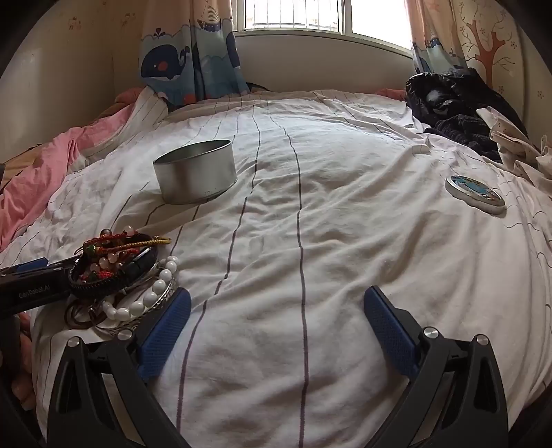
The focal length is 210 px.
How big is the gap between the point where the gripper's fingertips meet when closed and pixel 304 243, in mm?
42

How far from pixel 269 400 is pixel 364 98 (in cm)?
106.4

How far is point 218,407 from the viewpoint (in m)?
0.06

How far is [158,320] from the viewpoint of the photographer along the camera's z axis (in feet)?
0.25

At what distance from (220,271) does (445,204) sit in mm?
222

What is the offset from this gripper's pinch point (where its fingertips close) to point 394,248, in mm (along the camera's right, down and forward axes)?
(82, -25, 4)

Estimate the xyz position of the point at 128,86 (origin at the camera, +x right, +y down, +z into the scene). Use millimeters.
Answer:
(-895, -877, 812)

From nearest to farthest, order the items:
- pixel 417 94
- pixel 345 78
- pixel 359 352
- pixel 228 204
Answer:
pixel 359 352
pixel 228 204
pixel 417 94
pixel 345 78

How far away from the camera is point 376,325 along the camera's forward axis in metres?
0.09

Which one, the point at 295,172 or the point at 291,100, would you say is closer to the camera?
the point at 295,172

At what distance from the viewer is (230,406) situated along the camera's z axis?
6.5cm

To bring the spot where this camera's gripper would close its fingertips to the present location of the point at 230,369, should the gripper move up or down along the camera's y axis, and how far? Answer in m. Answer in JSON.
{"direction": "down", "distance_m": 0.024}

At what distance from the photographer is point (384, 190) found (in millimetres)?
203

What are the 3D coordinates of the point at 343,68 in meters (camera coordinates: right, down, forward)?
(0.368, -0.908, 0.876)

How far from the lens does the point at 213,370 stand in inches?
2.99

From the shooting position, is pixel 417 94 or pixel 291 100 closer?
pixel 417 94

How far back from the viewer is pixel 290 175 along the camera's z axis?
0.771 feet

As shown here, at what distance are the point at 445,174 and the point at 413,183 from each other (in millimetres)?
115

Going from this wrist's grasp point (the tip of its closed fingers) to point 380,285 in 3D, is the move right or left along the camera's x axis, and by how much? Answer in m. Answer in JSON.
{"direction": "right", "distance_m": 0.062}

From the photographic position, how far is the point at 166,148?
390 millimetres

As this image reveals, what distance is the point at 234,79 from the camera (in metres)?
0.83

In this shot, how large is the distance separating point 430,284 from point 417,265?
1.8 cm

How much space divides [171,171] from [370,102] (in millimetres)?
933

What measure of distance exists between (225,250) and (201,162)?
0.10m

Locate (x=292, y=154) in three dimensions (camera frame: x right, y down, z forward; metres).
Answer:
(0.022, -0.110, 0.288)

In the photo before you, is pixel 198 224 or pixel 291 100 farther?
pixel 291 100

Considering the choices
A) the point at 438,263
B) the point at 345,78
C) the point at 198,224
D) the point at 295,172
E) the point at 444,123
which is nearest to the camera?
the point at 438,263
